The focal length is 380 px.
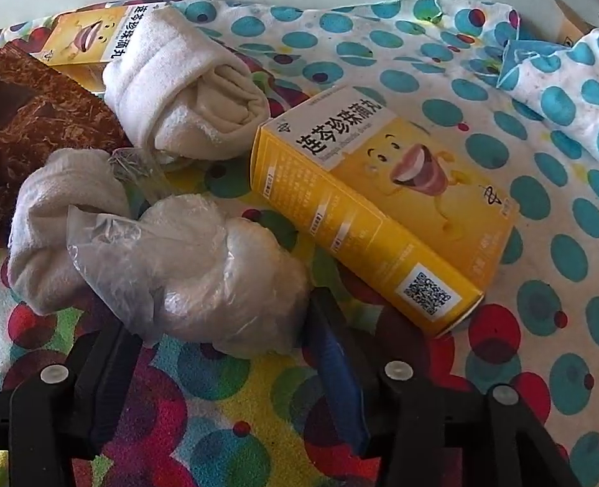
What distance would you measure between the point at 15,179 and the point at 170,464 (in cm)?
13.0

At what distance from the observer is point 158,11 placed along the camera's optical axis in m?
0.138

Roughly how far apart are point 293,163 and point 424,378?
0.072m

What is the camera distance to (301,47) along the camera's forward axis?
9.02 inches

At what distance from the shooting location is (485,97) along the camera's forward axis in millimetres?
202

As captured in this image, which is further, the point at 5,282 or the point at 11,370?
the point at 5,282

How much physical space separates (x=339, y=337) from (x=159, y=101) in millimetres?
106

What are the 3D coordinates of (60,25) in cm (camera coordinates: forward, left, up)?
(18.7, 15.5, 14.6)

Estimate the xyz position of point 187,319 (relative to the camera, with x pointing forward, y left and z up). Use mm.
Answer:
(95, 29, -20)

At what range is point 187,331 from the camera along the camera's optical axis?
9.8cm

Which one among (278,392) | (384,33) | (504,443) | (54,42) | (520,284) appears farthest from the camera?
(384,33)

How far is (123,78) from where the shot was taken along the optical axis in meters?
0.142

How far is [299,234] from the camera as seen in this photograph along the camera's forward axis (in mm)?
148

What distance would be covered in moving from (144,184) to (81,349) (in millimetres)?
72

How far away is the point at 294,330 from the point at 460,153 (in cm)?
12.5

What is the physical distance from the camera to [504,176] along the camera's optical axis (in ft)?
0.553

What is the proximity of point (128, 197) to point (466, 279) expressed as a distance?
0.109 meters

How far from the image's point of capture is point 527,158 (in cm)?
17.6

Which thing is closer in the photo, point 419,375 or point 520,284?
point 419,375

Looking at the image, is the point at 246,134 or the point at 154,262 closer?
the point at 154,262

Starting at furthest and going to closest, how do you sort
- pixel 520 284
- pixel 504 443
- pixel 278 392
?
pixel 520 284
pixel 278 392
pixel 504 443

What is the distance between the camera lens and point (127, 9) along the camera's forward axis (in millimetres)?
186

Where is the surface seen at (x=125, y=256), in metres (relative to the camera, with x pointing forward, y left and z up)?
(0.093, 0.045, -0.004)
